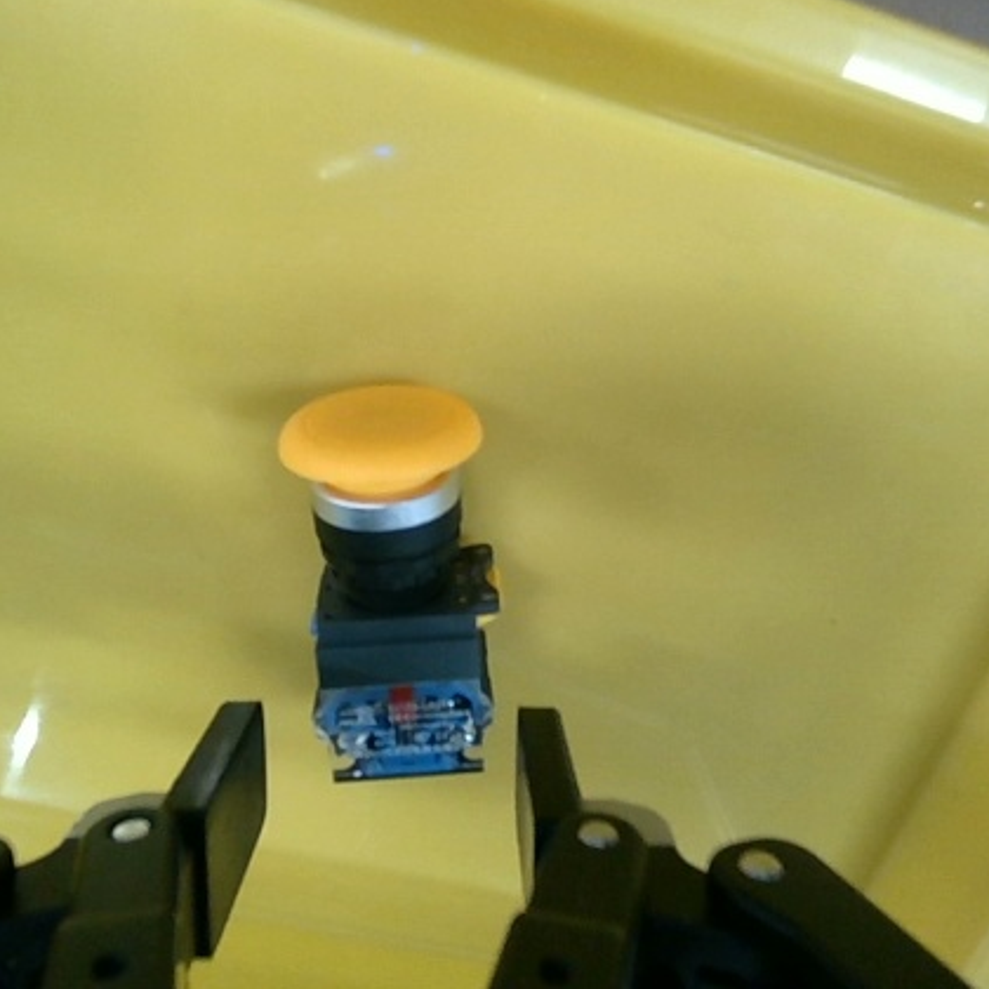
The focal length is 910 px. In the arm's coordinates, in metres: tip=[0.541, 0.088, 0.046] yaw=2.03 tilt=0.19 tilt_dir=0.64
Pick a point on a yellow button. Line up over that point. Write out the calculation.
Yellow button: at (380, 441)
Going straight down, the gripper lands at: (397, 691)
Error right in the image ≈ -0.002 m
Error up in the image ≈ 0.053 m
Image right, in the arm's axes = (cos(yaw), sin(yaw)) = (cos(2.03), sin(2.03)) = (-0.443, 0.896)
Image up, in the arm's axes = (-sin(yaw), cos(yaw)) = (-0.896, -0.443)
Move = error right · image right + error up · image up = -0.002 · (-0.443, 0.896) + 0.053 · (-0.896, -0.443) = (-0.047, -0.025) m
Target = tip + move = (0.541, 0.088) + (-0.047, -0.025) = (0.494, 0.063) m
Distance to move = √((-0.047)² + (-0.025)²) = 0.053 m
Lined up already (within 0.02 m)? 0.053 ≥ 0.02, so no
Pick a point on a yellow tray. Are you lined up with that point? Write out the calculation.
Yellow tray: at (111, 158)
Going straight down, the gripper lands at: (397, 691)
Error right in the image ≈ -0.052 m
Error up in the image ≈ 0.104 m
Image right, in the arm's axes = (cos(yaw), sin(yaw)) = (cos(2.03), sin(2.03)) = (-0.443, 0.896)
Image up, in the arm's axes = (-sin(yaw), cos(yaw)) = (-0.896, -0.443)
Move = error right · image right + error up · image up = -0.052 · (-0.443, 0.896) + 0.104 · (-0.896, -0.443) = (-0.070, -0.093) m
Target = tip + move = (0.541, 0.088) + (-0.070, -0.093) = (0.471, -0.005) m
Distance to move = √((-0.070)² + (-0.093)²) = 0.116 m
Lined up (within 0.02 m)? 0.116 ≥ 0.02, so no
